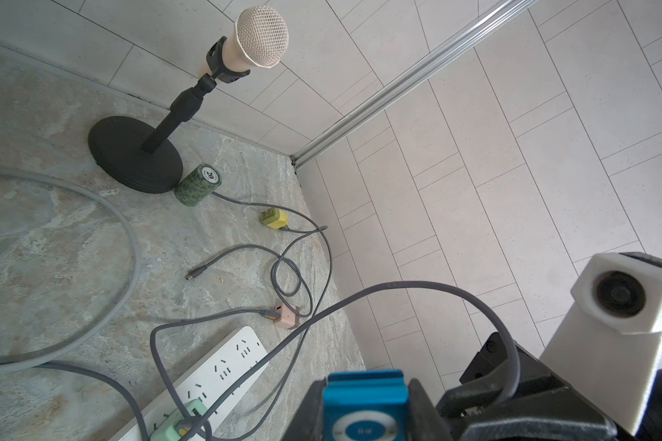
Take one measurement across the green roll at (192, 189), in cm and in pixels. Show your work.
Real span ≈ 7.5 cm
Edge pixels: (179, 201), (216, 169)
Span in pixels = √((216 − 179)² + (201 − 169)²) = 49 px
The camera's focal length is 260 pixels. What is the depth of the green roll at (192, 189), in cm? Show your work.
Distance from the camera = focal length × real span / span in pixels = 260 × 7.5 / 49 = 39.8 cm
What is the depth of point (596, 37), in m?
0.55
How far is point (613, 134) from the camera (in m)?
0.55
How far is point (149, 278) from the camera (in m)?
0.35
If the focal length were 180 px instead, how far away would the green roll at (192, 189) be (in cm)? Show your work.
Distance from the camera = focal length × real span / span in pixels = 180 × 7.5 / 49 = 27.6 cm
